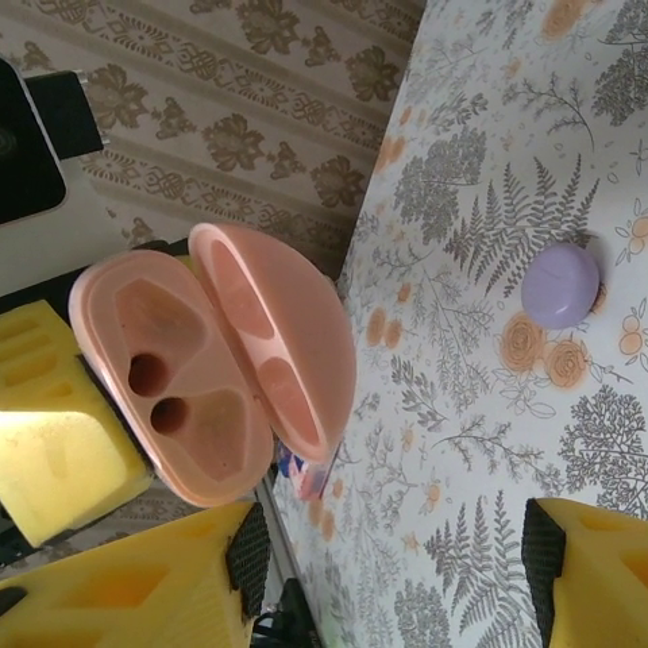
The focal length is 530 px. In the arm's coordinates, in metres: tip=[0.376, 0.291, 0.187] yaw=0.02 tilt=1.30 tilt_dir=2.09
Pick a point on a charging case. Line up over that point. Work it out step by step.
Charging case: at (212, 385)
Spot straight below the gripper: right of the picture
Gap right in the picture ≈ -0.005 m
Gap up in the picture ≈ 0.021 m
Picture right, in the arm's axes = (cos(yaw), sin(yaw)) = (cos(0.02), sin(0.02)) = (1.000, 0.020)
Picture up, in the arm's axes = (-sin(yaw), cos(yaw)) = (-0.020, 1.000)
Move = gap right × picture right + gap up × picture up = -0.005 × (1.000, 0.020) + 0.021 × (-0.020, 1.000) = (-0.005, 0.021) m
Goal = tip + move = (0.376, 0.291) + (-0.005, 0.021) = (0.371, 0.312) m
Distance to move = √((-0.005)² + 0.021²) = 0.022 m
Lined up before moving (within 0.02 m)? 0.022 ≥ 0.02, so no
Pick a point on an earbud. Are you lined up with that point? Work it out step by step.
Earbud: at (559, 284)
Spot straight below the gripper: right of the picture
Gap right in the picture ≈ -0.067 m
Gap up in the picture ≈ 0.151 m
Picture right, in the arm's axes = (cos(yaw), sin(yaw)) = (cos(0.02), sin(0.02)) = (1.000, 0.020)
Picture up, in the arm's axes = (-sin(yaw), cos(yaw)) = (-0.020, 1.000)
Move = gap right × picture right + gap up × picture up = -0.067 × (1.000, 0.020) + 0.151 × (-0.020, 1.000) = (-0.070, 0.150) m
Goal = tip + move = (0.376, 0.291) + (-0.070, 0.150) = (0.306, 0.441) m
Distance to move = √((-0.070)² + 0.150²) = 0.166 m
Lined up (within 0.02 m)? 0.166 ≥ 0.02, so no
